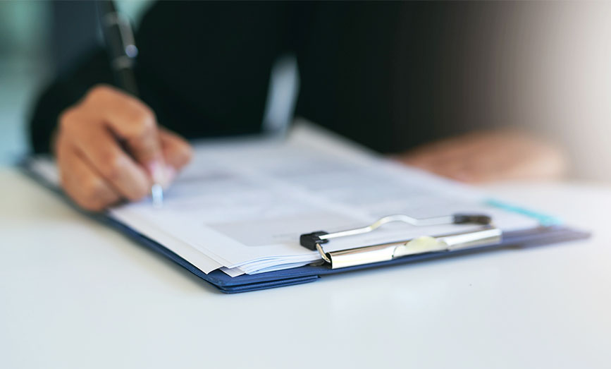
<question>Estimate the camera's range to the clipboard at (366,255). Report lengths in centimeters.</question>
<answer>51 cm from the camera.</answer>
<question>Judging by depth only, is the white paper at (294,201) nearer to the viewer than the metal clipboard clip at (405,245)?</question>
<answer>No</answer>
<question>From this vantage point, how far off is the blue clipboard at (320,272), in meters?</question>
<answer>0.50 m.</answer>
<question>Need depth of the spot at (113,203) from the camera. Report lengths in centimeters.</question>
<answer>The spot at (113,203) sits about 62 cm away.</answer>
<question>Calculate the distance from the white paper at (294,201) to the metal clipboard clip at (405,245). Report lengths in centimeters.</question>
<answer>They're about 12 cm apart.</answer>
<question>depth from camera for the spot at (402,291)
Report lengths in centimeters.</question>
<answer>It's 50 cm away.</answer>
